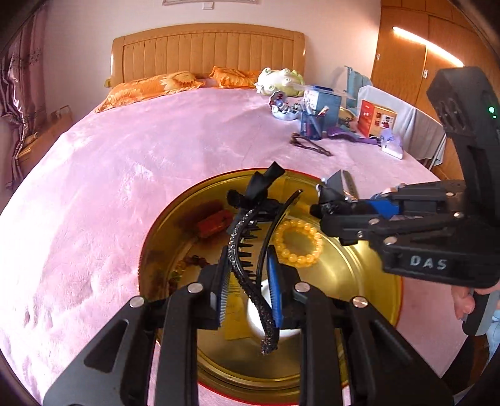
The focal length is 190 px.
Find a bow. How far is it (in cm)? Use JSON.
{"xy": [257, 185], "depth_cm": 12.1}
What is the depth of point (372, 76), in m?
1.635
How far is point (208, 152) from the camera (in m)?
0.445
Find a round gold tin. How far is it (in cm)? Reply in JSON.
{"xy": [369, 281], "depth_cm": 20.0}
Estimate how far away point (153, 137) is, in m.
0.520
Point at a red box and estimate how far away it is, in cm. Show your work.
Pixel: (216, 223)
Edge pixels: (210, 215), (219, 233)
Span in the image = √((219 − 210)² + (233 − 215)²) = 20 px
Physical span ≈ 2.8 cm
Depth = focal length × physical span ÷ span in the image = 190 × 2.8 ÷ 20 = 26.6 cm
